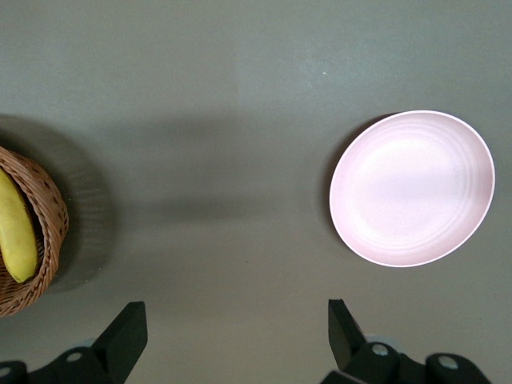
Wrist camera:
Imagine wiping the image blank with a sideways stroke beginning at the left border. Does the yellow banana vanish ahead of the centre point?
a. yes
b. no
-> a
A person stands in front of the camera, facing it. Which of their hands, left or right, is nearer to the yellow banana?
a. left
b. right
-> b
